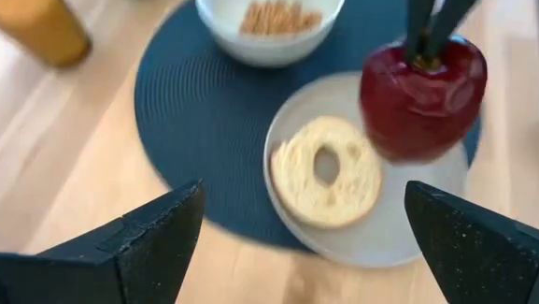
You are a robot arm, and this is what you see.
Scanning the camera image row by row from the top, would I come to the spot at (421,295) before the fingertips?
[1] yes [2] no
[2]
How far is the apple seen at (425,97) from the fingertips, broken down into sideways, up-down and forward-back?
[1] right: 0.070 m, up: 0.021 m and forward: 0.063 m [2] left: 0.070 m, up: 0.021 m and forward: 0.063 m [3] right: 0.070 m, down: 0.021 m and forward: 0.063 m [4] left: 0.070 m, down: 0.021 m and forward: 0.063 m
[1]
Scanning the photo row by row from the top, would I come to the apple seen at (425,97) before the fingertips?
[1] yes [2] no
[1]
